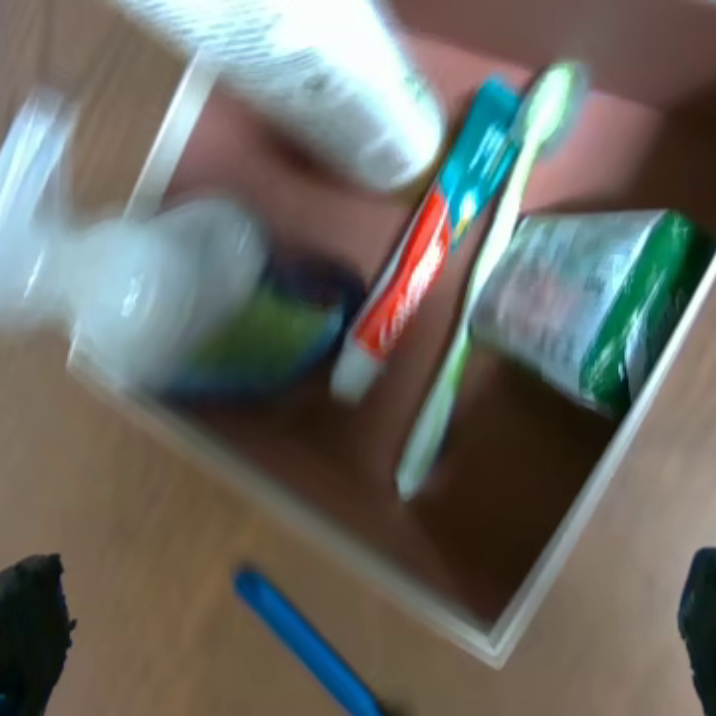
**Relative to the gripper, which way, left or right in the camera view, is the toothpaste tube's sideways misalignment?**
right

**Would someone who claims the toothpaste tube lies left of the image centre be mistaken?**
yes

